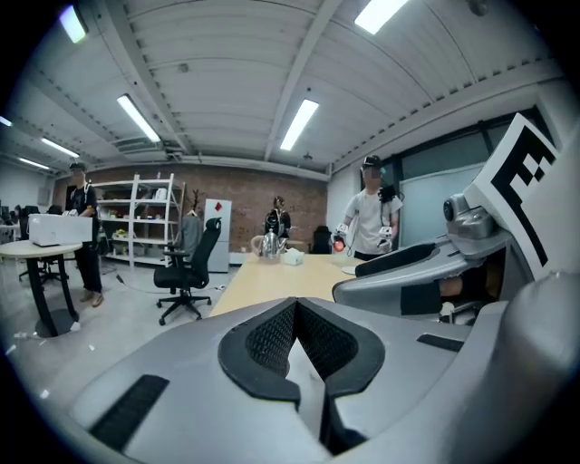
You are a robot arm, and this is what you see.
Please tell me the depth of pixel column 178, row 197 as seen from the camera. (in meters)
Roughly 2.583 m.
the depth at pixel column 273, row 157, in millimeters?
Its depth is about 3232 mm.
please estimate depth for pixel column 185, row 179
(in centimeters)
Roughly 265.7 cm from the viewpoint.
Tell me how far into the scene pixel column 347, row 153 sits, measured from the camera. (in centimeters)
I'd say 279.2 cm.
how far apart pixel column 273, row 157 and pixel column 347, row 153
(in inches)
It comes to 71.5 in.
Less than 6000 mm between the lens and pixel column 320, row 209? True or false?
true
